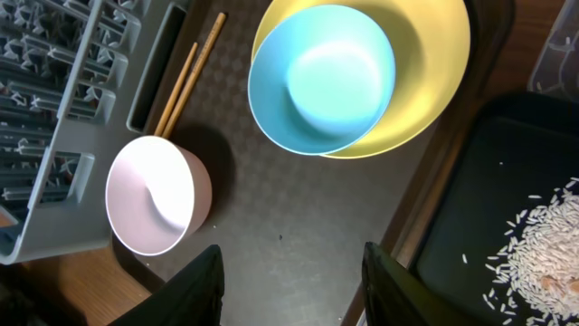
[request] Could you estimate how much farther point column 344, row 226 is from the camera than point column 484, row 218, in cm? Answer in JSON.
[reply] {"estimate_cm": 4}
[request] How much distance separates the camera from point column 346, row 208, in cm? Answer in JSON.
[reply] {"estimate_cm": 27}
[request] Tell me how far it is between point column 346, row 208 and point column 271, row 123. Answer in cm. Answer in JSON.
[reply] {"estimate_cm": 10}
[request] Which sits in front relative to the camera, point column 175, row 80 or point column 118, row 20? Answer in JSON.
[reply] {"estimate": "point column 118, row 20"}
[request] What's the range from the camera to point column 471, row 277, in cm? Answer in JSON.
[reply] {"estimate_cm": 23}
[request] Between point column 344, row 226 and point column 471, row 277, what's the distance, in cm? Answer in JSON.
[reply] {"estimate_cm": 11}
